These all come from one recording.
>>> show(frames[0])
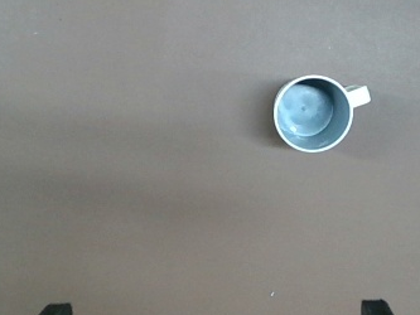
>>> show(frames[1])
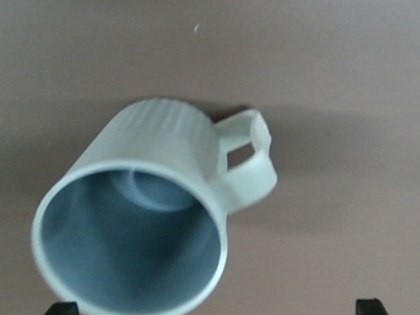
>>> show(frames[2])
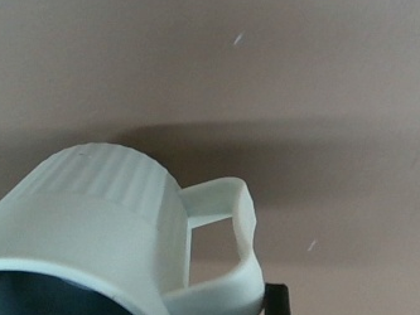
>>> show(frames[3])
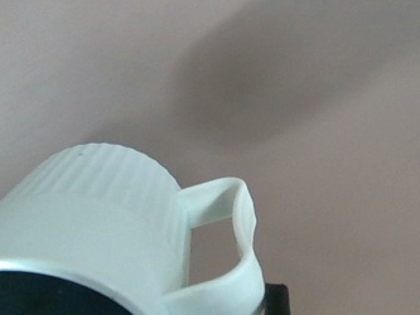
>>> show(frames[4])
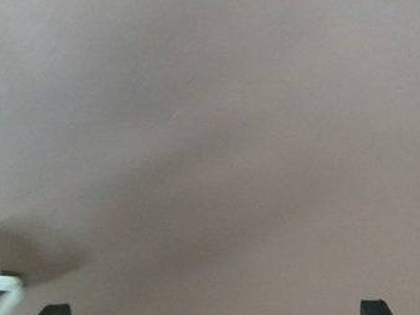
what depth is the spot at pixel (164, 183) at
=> 0.477 metres
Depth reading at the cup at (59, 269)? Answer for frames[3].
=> 0.124 metres
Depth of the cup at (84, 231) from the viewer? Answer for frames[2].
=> 0.142 metres
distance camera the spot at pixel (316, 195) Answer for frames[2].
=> 0.237 metres
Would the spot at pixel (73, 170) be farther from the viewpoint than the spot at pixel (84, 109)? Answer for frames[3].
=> no
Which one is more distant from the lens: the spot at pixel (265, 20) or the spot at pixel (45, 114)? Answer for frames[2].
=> the spot at pixel (45, 114)
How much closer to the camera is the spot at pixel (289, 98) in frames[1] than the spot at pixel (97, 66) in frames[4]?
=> 0.149 metres
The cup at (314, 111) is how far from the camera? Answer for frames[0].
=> 0.597 metres
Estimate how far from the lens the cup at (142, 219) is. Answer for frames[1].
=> 0.303 metres
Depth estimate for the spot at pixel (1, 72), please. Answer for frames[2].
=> 0.228 metres
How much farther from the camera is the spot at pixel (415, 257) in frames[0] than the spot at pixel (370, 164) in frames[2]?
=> 0.394 metres
